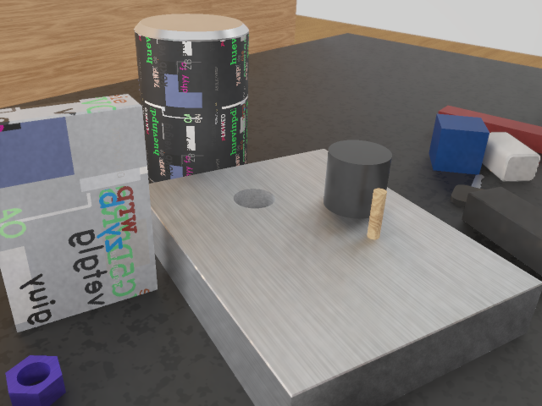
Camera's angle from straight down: 61 degrees
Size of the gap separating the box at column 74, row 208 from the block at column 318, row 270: 1.0 cm
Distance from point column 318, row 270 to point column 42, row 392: 12.3 cm
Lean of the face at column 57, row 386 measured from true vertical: 1 degree
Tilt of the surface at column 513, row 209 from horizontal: 0 degrees
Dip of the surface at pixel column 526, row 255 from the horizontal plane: 90 degrees
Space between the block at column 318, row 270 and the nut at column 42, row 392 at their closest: 6.4 cm
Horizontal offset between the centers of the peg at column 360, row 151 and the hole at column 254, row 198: 5.7 cm
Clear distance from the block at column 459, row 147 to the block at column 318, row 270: 9.8 cm
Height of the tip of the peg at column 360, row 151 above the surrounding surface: 3.2 cm
